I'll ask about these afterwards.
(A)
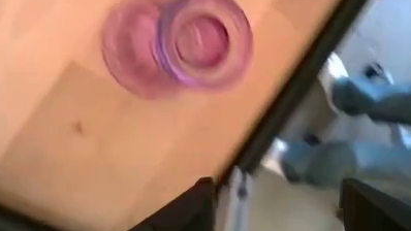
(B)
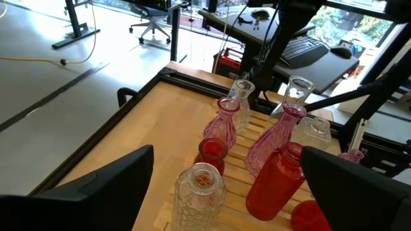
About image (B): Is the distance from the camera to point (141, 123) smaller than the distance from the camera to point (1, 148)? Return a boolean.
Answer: True
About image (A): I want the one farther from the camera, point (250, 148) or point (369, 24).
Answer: Point (369, 24)
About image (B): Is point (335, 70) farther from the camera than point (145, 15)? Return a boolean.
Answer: False
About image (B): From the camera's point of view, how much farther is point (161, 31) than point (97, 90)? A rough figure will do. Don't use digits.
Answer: Nine hundred sixty-five millimetres
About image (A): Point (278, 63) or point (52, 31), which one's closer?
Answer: Point (52, 31)
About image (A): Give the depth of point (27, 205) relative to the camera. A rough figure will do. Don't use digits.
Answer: Two hundred forty-one millimetres
